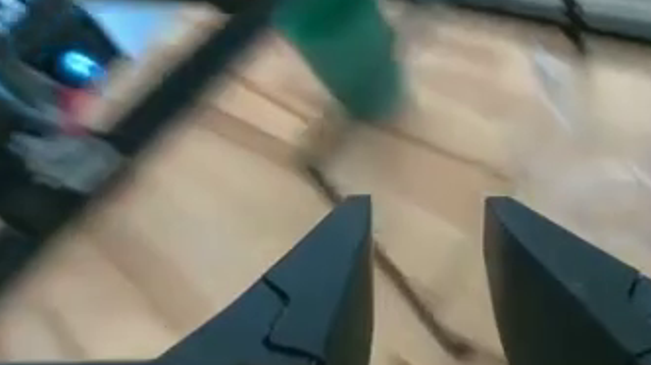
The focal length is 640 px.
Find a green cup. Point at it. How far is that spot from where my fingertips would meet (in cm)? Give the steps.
Where the fingertips would meet: at (445, 222), depth ≈ 10.9 cm
Green cup: at (332, 20), depth ≈ 49.3 cm
Ahead = object depth - fingertip depth = 49.3 - 10.9 = 38.4 cm
Right of the fingertips ≈ -5.0 cm
Down from the fingertips ≈ -9.0 cm
Distance = √(ahead² + right² + down²) = √(38.4² + (-5.0)² + (-9.0)²) = 39.8 cm
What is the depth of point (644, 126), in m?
0.37
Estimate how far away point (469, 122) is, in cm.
48.8
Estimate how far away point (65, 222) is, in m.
0.59
